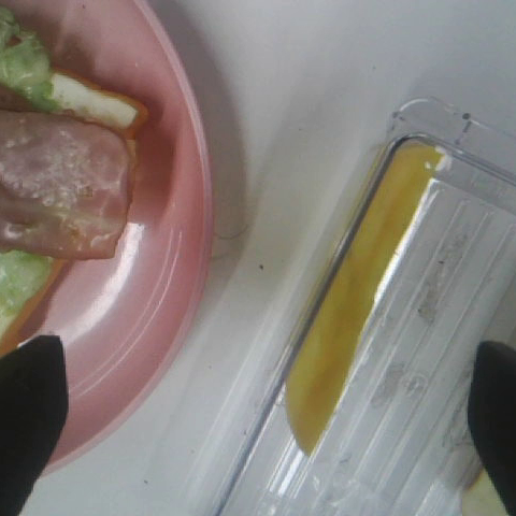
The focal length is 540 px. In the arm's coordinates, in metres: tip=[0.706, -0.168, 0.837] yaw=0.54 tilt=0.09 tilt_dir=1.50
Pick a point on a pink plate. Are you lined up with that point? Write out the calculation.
Pink plate: at (120, 312)
Where the gripper would land: (256, 252)
Error right in the picture ≈ -0.052 m
Error up in the picture ≈ -0.020 m
Picture right, in the arm's axes = (cos(yaw), sin(yaw)) = (cos(0.54), sin(0.54)) = (0.858, 0.514)
Picture up, in the arm's axes = (-sin(yaw), cos(yaw)) = (-0.514, 0.858)
Move = error right × picture right + error up × picture up = -0.052 × (0.858, 0.514) + (-0.020) × (-0.514, 0.858) = (-0.034, -0.044) m
Goal = tip + move = (0.706, -0.168) + (-0.034, -0.044) = (0.672, -0.212) m
Length of the move = √((-0.034)² + (-0.044)²) = 0.056 m
Lined up (within 0.02 m)? 0.056 ≥ 0.02, so no
